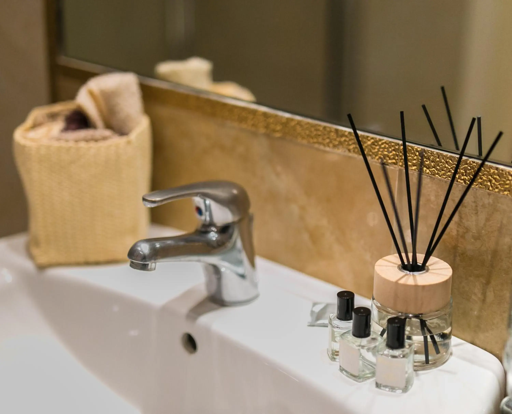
the woven towel basket seen at (83, 193) → the glass diffuser jar seen at (416, 307) length: 41.5 cm
lens-to-woven towel basket distance: 106.2 cm
the spot at (4, 96) range from camera: 118.5 cm
the black reed stick seen at (376, 188) camera range: 87.1 cm
spatial distance the black reed stick seen at (376, 188) to the wooden diffuser cap seen at (412, 286): 9.7 cm
line length the spot at (21, 318) to the spot at (85, 342): 9.0 cm
camera depth of the wooden diffuser cap seen at (412, 286): 83.6 cm
depth at the spot at (178, 282): 105.1 cm
